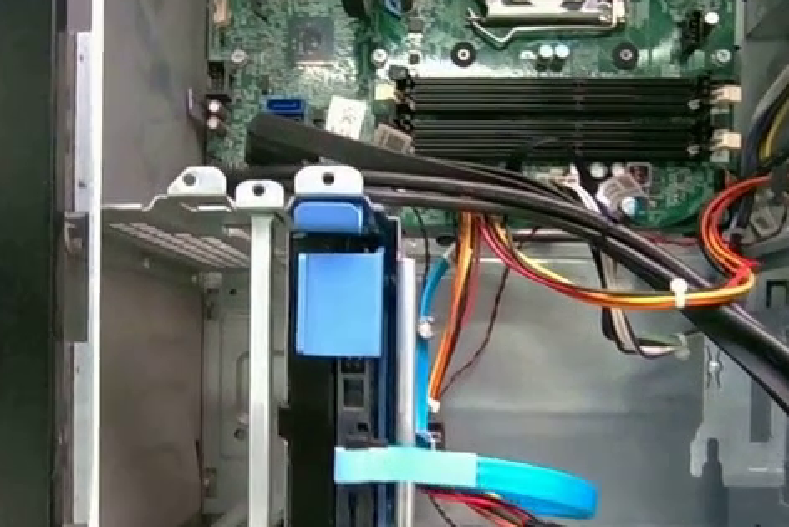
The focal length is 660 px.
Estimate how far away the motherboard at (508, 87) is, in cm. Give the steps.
Real size: about 23.6 cm
Endpoints: (208, 87), (734, 87)
Size in the image = 734 - 208 = 526 px
Distance from the camera = focal length * real size / size in the image = 660 * 23.6 / 526 = 29.6 cm
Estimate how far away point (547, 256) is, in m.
0.32
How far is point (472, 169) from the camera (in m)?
0.24
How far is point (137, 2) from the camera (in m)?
0.24
